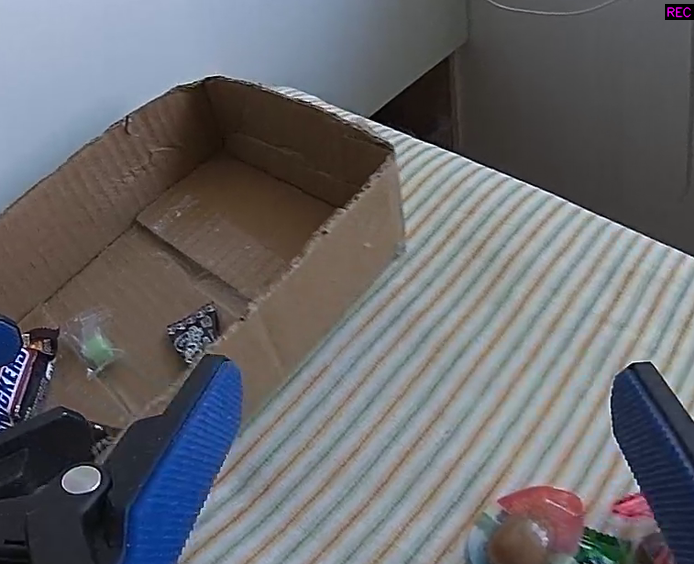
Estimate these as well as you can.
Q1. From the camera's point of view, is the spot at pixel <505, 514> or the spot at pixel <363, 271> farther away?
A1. the spot at pixel <363, 271>

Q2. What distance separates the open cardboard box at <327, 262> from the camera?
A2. 9.4 inches

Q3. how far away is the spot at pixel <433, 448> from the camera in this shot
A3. 8.9 inches

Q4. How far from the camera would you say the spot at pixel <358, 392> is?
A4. 9.9 inches

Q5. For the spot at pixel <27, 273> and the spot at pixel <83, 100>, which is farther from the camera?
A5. the spot at pixel <83, 100>

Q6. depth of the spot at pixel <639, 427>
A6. 3.7 inches

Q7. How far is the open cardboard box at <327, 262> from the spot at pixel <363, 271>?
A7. 1.4 inches

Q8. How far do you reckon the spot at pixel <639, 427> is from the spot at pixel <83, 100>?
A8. 15.0 inches

